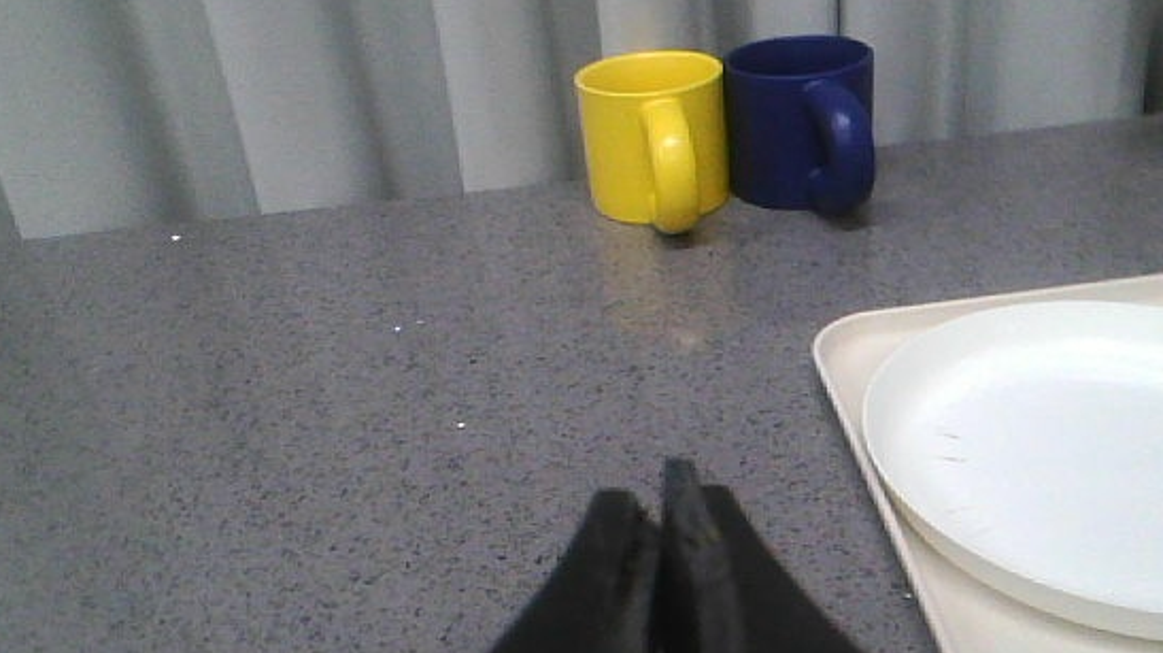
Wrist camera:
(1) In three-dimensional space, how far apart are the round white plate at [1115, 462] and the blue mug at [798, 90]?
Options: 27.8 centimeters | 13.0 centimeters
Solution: 27.8 centimeters
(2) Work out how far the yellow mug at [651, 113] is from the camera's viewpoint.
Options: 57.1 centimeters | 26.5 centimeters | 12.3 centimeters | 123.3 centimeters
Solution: 57.1 centimeters
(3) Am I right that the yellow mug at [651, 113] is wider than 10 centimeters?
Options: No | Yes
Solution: No
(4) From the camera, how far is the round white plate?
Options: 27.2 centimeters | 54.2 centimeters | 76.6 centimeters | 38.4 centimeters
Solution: 38.4 centimeters
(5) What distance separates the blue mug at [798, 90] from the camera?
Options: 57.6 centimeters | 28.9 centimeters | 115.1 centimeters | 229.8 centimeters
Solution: 57.6 centimeters
